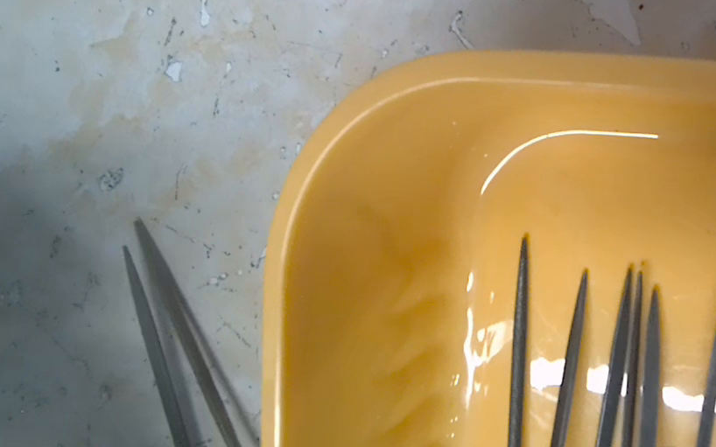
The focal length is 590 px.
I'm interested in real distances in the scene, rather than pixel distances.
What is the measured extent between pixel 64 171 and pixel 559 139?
0.208 m

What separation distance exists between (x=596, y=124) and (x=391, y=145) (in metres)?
0.059

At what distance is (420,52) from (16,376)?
239 mm

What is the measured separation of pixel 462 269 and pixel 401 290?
1.01 inches

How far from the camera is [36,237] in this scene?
303mm

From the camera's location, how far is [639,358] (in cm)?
15.8

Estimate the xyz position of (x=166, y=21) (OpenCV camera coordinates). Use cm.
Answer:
(-6.4, -6.9, 24.1)

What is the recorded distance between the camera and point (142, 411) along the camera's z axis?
0.941 ft

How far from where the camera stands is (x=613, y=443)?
0.167 m

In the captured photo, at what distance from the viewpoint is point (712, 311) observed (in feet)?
0.470

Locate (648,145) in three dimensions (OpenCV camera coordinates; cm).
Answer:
(7.7, -1.9, 14.5)

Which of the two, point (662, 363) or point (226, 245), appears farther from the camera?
point (226, 245)

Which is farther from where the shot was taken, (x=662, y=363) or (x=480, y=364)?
(x=480, y=364)

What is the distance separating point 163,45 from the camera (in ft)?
0.799

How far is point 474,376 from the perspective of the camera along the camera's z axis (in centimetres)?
19.0

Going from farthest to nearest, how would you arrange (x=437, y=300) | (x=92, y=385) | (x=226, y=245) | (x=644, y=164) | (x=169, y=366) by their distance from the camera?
(x=92, y=385) > (x=169, y=366) > (x=226, y=245) > (x=437, y=300) > (x=644, y=164)

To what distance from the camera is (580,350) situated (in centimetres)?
16.8

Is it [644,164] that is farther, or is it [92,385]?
[92,385]

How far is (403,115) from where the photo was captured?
4.99 inches

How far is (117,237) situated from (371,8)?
0.142m

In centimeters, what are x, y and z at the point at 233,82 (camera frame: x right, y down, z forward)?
(-4.0, -4.7, 22.8)

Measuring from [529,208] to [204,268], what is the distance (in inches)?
5.26

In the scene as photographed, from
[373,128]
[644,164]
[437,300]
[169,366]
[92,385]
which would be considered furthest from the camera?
[92,385]
